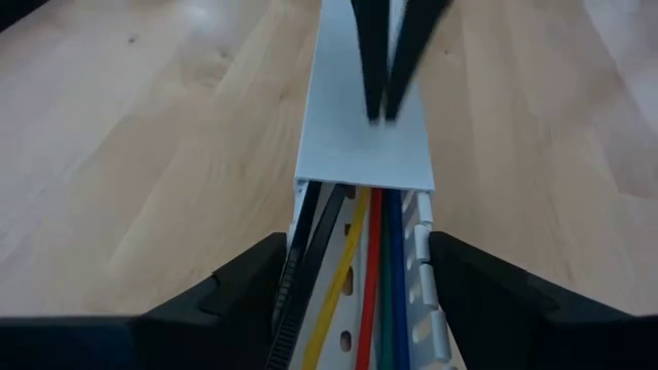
Operator: Tell me if the cover at (366, 144) is farther away than the spot at pixel (539, 153). Write 1 for yes and 0 for no.
Robot: 0
Operator: Length of the straight line joining the cover at (366, 144) and the spot at pixel (180, 263)? (in cm) Tell me briefly.
Robot: ~10.0 centimeters
Operator: Need depth of the spot at pixel (265, 244) from the camera. (in cm) Tell me briefly.
Robot: Close to 9.3 centimeters.
Operator: How far apart, point to point, are the spot at pixel (221, 155) and the spot at pixel (586, 332)? (in cm) Tell me briefly.
Robot: Around 17.7 centimeters, point to point.
